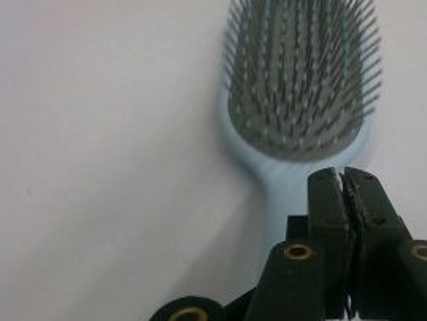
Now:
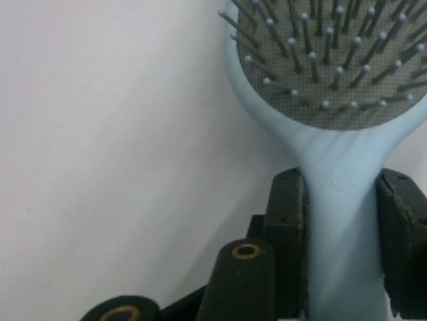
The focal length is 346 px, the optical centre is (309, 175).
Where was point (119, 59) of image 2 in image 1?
[124, 79]
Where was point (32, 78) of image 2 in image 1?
[45, 86]
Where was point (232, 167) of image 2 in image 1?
[209, 170]
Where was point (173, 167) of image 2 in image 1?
[160, 167]
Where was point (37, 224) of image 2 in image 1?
[31, 204]
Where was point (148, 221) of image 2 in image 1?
[132, 208]
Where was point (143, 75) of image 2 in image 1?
[143, 93]
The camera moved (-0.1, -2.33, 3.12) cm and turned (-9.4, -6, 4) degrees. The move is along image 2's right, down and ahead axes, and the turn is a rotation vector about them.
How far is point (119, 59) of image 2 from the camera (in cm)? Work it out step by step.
Match in image 1: (124, 79)
Lens distortion: small
Corrected for the turn = (124, 79) rotated by (9.4, 6, -4) degrees = (151, 34)
Parallax in x = 151 - 119 = 32 px
Pixels from centre = 151 - 309 = -158 px
Depth = (focal length × move right - pixels from centre × move ahead) / parallax = (346 × (-0.1) - (-158) × 3.12) / 32 = (-34.6 - (-492.96)) / 32 = 458.36 / 32 = 14.3 cm
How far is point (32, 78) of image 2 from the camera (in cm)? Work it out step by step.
Match in image 1: (45, 86)
Lens distortion: small
Corrected for the turn = (45, 86) rotated by (9.4, 6, -4) degrees = (80, 49)
Parallax in x = 80 - 32 = 48 px
Pixels from centre = 80 - 309 = -229 px
Depth = (focal length × move right - pixels from centre × move ahead) / parallax = (346 × (-0.1) - (-229) × 3.12) / 48 = (-34.6 - (-714.48)) / 48 = 679.88 / 48 = 14.2 cm
